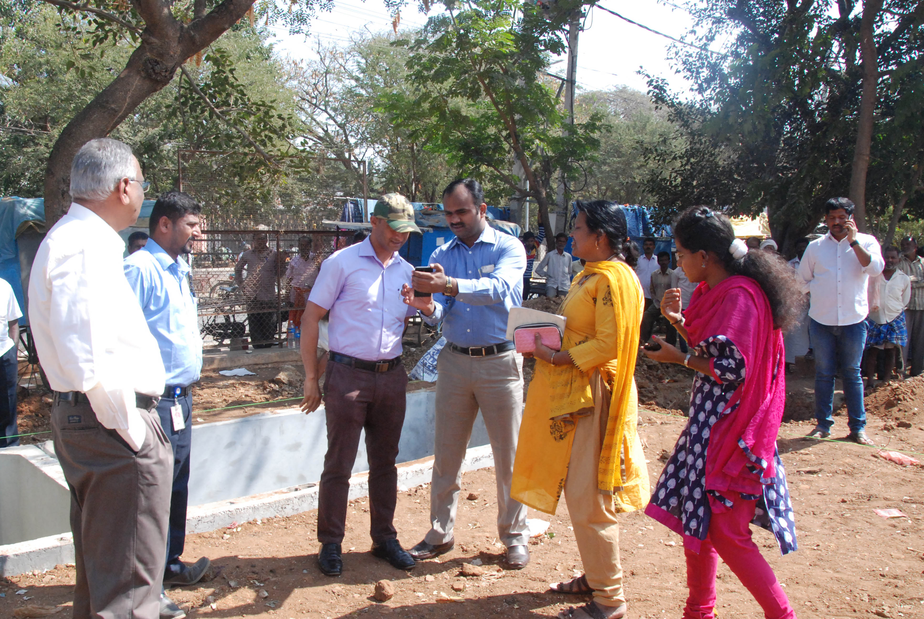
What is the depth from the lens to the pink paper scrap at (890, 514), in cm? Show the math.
Opposite edges: (873, 511), (907, 516)
Physical size across the view: about 18.3 cm
Apparent size = sqrt((907 - 873)^2 + (516 - 511)^2) = 34 px
Focal length: about 690 px
Distance = focal length * physical size / apparent size = 690 * 18.3 / 34 = 371.4 cm
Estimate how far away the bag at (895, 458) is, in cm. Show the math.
Opposite edges: (878, 450), (916, 464)
Physical size across the view: about 26.8 cm
Apparent size = sqrt((916 - 878)^2 + (464 - 450)^2) = 40 px
Distance = focal length * physical size / apparent size = 690 * 26.8 / 40 = 462.3 cm
